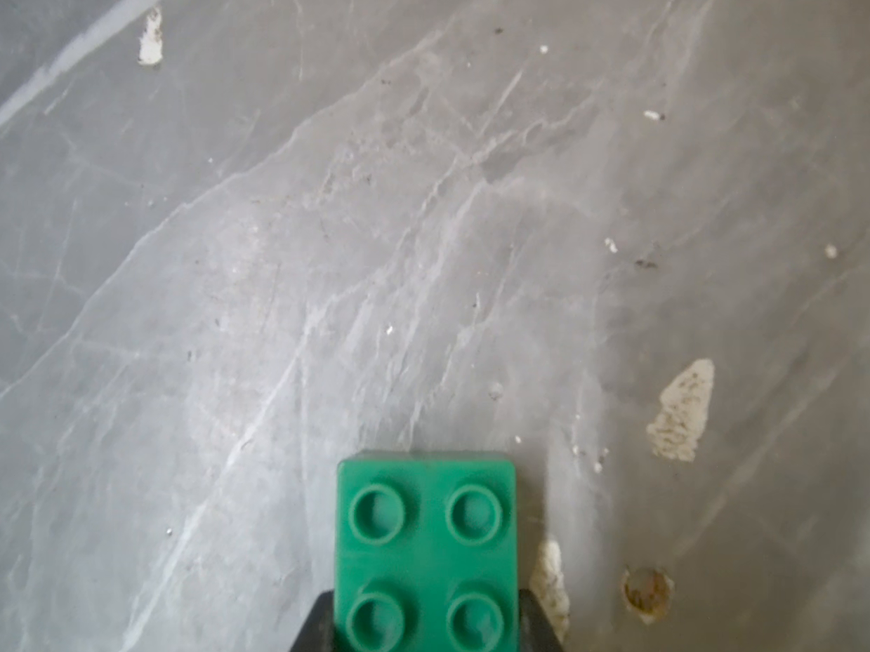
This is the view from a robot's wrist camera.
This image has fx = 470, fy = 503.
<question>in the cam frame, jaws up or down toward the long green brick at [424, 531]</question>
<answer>up</answer>
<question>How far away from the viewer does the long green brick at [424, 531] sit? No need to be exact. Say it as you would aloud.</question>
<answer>eight centimetres</answer>
